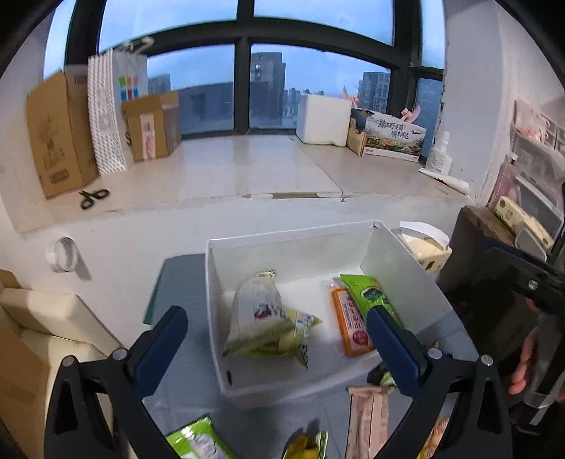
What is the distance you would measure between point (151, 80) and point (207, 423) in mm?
1031

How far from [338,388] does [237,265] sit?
0.768ft

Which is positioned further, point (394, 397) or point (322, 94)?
point (322, 94)

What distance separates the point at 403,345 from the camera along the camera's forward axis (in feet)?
0.234

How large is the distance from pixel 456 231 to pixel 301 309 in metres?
0.634

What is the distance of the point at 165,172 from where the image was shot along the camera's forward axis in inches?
18.31

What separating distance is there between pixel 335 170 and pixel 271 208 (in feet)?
0.733

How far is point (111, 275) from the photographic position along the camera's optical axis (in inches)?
16.58

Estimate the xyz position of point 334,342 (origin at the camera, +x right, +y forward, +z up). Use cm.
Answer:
(8.4, 29.6, -14.7)

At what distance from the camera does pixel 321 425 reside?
0.657ft

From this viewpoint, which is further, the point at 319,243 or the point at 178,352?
the point at 319,243

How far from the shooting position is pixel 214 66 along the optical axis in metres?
0.595

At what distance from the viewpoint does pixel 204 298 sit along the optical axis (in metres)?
0.350

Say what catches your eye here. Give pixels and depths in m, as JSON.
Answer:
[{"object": "white bin", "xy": [406, 261], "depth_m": 0.290}, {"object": "loose pack", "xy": [369, 417], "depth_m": 0.186}, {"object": "orange pack", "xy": [348, 325], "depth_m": 0.304}, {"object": "green pack", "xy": [367, 293], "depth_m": 0.335}]

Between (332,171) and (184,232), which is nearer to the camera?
(184,232)

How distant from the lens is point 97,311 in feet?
1.639

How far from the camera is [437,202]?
0.461m

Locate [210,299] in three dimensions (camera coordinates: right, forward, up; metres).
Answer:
(-0.074, 0.224, -0.059)
